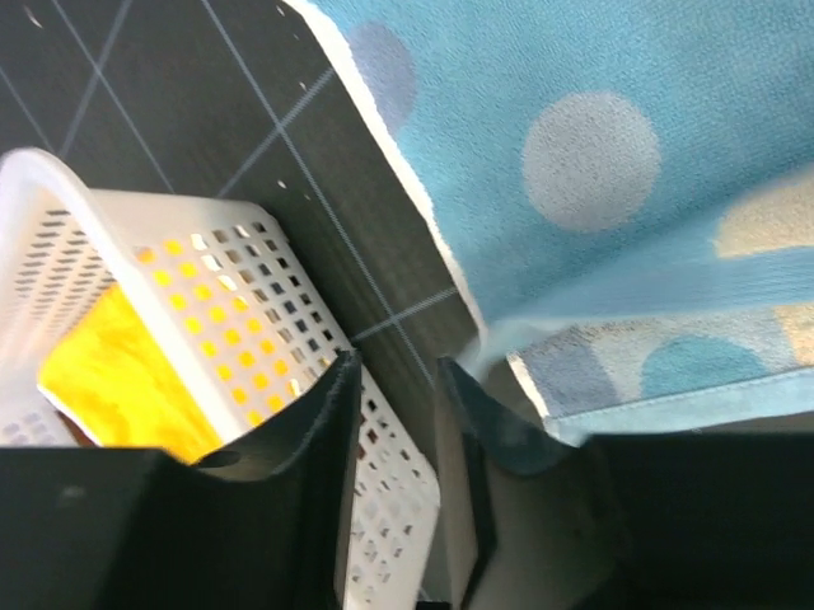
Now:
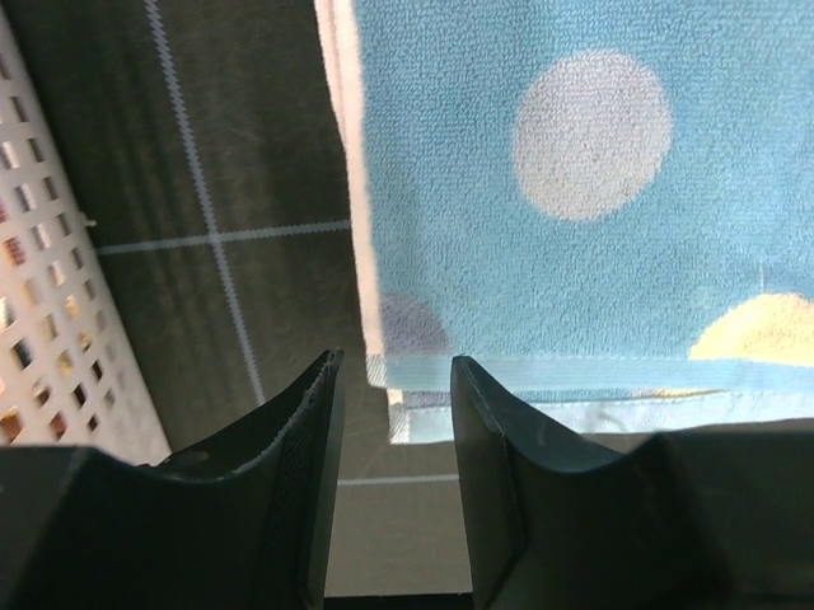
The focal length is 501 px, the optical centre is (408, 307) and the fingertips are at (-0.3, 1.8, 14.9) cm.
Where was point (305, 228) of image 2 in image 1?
[440, 295]
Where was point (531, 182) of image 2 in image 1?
[554, 214]
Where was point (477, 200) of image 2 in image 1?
[522, 240]
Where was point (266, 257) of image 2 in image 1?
[425, 322]
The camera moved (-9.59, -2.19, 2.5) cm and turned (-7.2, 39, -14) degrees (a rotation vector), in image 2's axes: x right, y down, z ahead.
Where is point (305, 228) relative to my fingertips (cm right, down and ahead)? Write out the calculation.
In image 1: (440, 295)
Lens distortion: small
Without the rotation = (440, 295) rotated by (7.2, -39, 14) degrees = (67, 180)
Shift in x = 67 − 305 = -238 px
Pixels from centre = 67 − 408 = -341 px
Depth = (focal length × move right − pixels from centre × move ahead) ÷ shift = (501 × (-9.59) − (-341) × 2.5) ÷ (-238) = (-4804.59 − (-852.5)) ÷ (-238) = -3952.09 ÷ (-238) = 16.6 cm
Right of the camera = (x − centre x) × depth ÷ focal length = (305 − 408) × 16.6 ÷ 501 = -3.4 cm
Down from the camera = (y − centre y) × depth ÷ focal length = (228 − 307) × 16.6 ÷ 501 = -2.6 cm
Offset = (right, down, depth) − fingertips = (-3.4, -2.6, 16.6) − (-0.3, 1.8, 14.9) = (-3.1, -4.4, 1.7) cm
Would the fingertips close on that exact spot? no
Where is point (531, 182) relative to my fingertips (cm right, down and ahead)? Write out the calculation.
In image 1: (554, 214)
Lens distortion: small
Without the rotation = (554, 214) rotated by (7.2, -39, 14) degrees = (229, 138)
Shift in x = 229 − 531 = -302 px
Pixels from centre = 229 − 408 = -179 px
Depth = (focal length × move right − pixels from centre × move ahead) ÷ shift = (501 × (-9.59) − (-179) × 2.5) ÷ (-302) = (-4804.59 − (-447.5)) ÷ (-302) = -4357.09 ÷ (-302) = 14.4 cm
Right of the camera = (x − centre x) × depth ÷ focal length = (531 − 408) × 14.4 ÷ 501 = 3.5 cm
Down from the camera = (y − centre y) × depth ÷ focal length = (182 − 307) × 14.4 ÷ 501 = -3.6 cm
Offset = (right, down, depth) − fingertips = (3.5, -3.6, 14.4) − (-0.3, 1.8, 14.9) = (3.8, -5.4, -0.5) cm
Would the fingertips close on that exact spot? no
